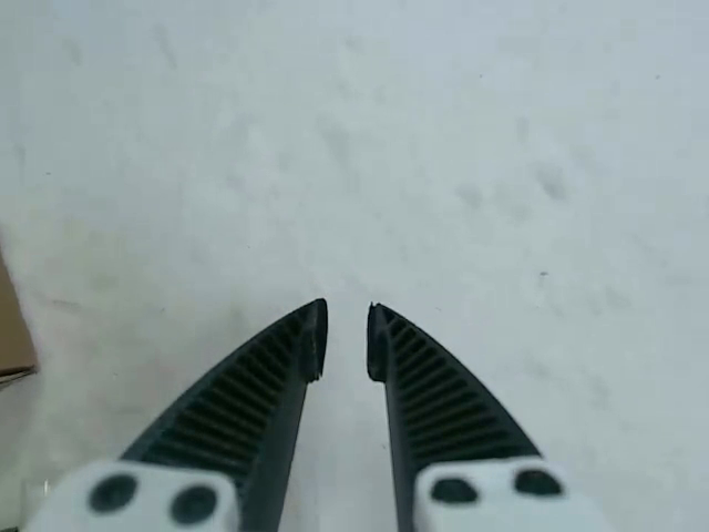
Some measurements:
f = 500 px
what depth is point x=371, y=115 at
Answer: 0.195 meters
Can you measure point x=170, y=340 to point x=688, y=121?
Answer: 0.206 meters
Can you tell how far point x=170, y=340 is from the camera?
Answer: 0.192 meters
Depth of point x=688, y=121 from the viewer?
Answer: 0.177 meters
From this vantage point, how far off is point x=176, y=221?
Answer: 0.200 meters
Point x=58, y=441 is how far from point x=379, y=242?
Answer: 0.145 meters
